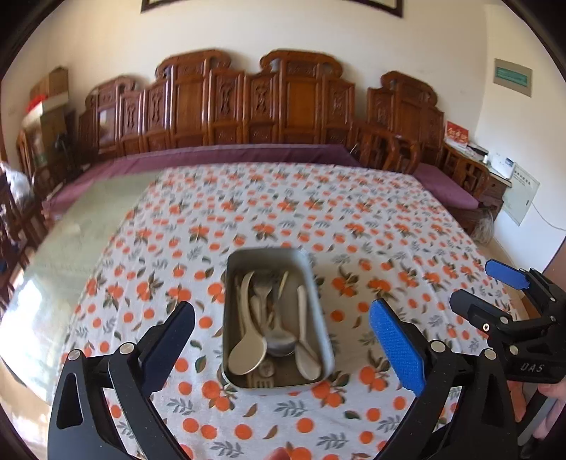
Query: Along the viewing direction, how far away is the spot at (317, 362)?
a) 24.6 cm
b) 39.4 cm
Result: a
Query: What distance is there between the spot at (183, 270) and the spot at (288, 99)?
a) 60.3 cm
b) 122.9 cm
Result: b
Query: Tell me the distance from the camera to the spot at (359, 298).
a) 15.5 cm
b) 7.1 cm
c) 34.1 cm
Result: c
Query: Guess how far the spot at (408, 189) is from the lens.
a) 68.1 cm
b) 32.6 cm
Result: a
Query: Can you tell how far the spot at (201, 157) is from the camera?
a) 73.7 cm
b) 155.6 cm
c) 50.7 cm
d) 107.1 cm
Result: d
